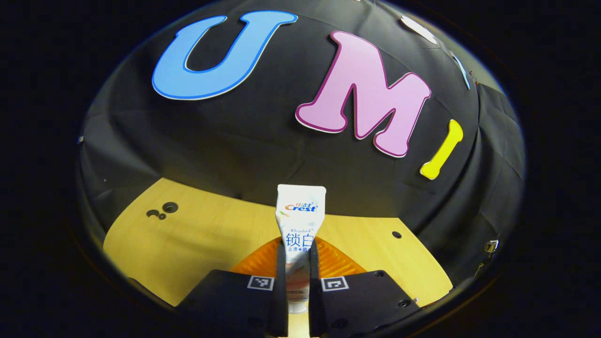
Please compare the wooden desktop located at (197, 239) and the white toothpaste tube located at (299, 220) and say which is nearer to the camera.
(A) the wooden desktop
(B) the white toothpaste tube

B

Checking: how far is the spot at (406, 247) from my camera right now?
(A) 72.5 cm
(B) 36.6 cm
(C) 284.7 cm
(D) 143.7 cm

B

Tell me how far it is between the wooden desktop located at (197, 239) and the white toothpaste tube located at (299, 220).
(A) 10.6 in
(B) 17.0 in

A

